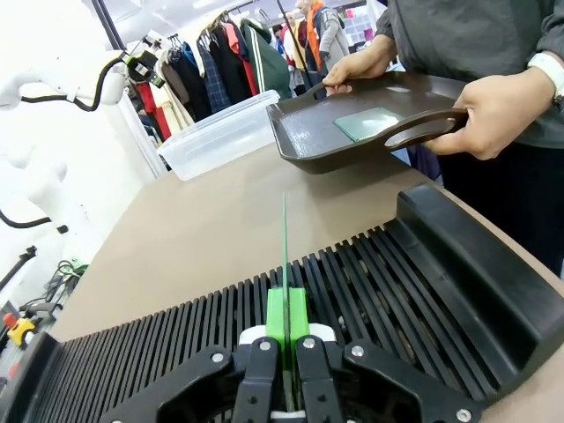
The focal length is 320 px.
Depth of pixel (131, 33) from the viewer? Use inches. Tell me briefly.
The distance from the camera to pixel (131, 33) is 160 inches.

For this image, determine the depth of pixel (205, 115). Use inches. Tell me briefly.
The estimated depth of pixel (205, 115) from the camera is 74 inches.

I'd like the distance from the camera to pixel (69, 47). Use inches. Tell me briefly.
Pixel (69, 47) sits 28 inches from the camera.

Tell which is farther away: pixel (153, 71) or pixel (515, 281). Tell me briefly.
As for pixel (153, 71) and pixel (515, 281), the farther away is pixel (153, 71).

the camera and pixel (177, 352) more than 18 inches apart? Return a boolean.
False

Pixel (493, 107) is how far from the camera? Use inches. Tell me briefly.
In this image, the depth of pixel (493, 107) is roughly 9 inches.

